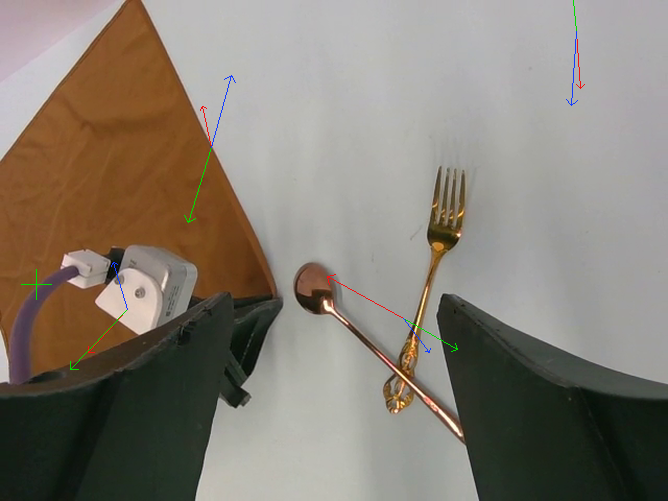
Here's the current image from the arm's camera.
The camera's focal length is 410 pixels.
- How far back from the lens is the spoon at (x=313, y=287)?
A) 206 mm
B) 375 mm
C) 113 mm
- B) 375 mm
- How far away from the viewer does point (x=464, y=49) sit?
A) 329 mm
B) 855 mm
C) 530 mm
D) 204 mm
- A) 329 mm
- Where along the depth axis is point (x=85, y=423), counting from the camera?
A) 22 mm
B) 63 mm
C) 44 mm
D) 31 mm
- B) 63 mm
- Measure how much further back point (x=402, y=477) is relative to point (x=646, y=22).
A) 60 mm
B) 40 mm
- A) 60 mm
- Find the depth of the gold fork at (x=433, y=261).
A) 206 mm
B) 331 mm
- B) 331 mm
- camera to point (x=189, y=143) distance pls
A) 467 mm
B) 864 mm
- A) 467 mm
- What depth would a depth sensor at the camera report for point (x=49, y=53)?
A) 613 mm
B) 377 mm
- A) 613 mm
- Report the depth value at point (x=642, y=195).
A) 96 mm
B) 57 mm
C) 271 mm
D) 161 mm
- C) 271 mm
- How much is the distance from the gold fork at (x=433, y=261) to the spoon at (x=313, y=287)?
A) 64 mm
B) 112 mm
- B) 112 mm
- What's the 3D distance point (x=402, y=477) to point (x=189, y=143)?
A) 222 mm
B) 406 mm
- B) 406 mm
